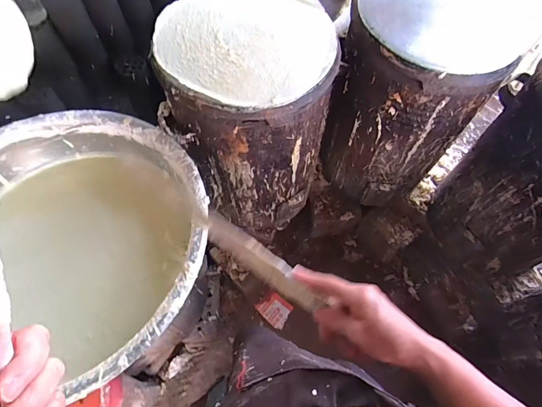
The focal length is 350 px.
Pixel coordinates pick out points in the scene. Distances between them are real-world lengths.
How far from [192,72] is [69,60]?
2.241ft

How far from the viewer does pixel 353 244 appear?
1347mm

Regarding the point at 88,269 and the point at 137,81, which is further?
the point at 137,81

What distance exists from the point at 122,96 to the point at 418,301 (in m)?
1.287

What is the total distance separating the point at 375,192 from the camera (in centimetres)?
111.0

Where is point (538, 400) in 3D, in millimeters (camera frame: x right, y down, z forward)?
(720, 527, 910)

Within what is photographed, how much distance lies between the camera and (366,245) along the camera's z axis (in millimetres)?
1334

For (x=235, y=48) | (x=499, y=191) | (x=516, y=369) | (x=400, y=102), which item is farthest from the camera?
(x=516, y=369)

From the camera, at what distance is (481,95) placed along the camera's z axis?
72.7 centimetres

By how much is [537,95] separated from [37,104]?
4.497 feet

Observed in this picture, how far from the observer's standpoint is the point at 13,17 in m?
0.297

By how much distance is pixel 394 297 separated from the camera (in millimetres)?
1330

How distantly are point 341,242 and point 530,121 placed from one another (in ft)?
2.579

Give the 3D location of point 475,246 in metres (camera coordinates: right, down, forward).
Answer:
(0.629, 0.130, 1.033)

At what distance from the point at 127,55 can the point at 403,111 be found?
35.92 inches

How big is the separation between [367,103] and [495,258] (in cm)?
62.2

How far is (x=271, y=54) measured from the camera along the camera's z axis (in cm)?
68.7

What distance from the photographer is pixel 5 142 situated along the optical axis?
0.780 m

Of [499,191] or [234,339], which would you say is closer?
[499,191]

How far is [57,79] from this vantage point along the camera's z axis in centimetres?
112.2

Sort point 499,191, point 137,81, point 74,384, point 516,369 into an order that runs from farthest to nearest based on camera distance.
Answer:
point 137,81 > point 516,369 > point 499,191 > point 74,384

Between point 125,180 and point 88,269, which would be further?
point 125,180

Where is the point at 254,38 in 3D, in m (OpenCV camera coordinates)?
(-0.033, -0.344, 0.709)
